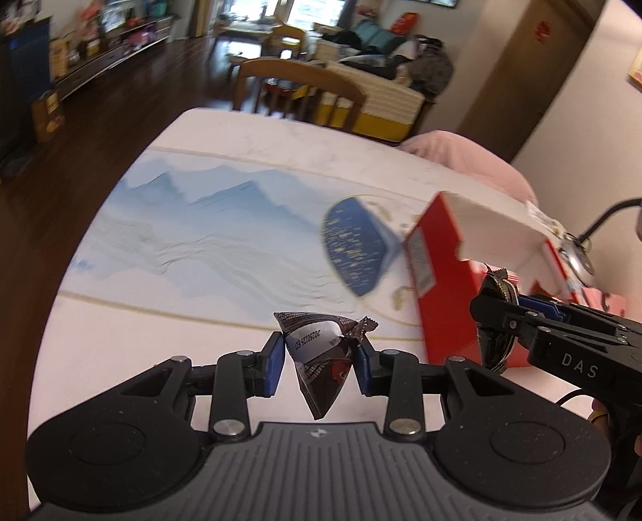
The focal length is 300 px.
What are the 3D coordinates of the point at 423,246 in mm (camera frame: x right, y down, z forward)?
(145, -29, 396)

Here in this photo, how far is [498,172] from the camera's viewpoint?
32.08 inches

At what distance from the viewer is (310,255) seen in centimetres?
38.2

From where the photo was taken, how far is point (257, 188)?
0.430 meters

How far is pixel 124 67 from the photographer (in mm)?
2232

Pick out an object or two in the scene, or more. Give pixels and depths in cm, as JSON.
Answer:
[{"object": "smaller dark brown snack packet", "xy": [321, 361], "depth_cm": 13.5}, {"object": "blue mountain-print mat", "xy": [209, 225], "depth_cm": 36.3}]

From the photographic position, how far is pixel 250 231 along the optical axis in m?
0.376

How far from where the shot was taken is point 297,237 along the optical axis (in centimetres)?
39.4

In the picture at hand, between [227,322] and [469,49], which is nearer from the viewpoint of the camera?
[227,322]

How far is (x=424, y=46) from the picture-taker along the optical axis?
1.646 metres

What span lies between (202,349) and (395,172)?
0.499 metres

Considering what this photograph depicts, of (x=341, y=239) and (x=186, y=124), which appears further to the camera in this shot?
(x=186, y=124)

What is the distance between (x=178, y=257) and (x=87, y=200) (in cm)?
137.5

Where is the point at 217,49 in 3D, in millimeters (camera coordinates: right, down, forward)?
(-1313, -2851, 3000)

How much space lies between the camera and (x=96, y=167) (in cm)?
131.9

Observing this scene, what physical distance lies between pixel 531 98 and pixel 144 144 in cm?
297.2

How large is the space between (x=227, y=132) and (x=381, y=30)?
3.336m

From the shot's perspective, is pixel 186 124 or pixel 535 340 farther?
pixel 186 124
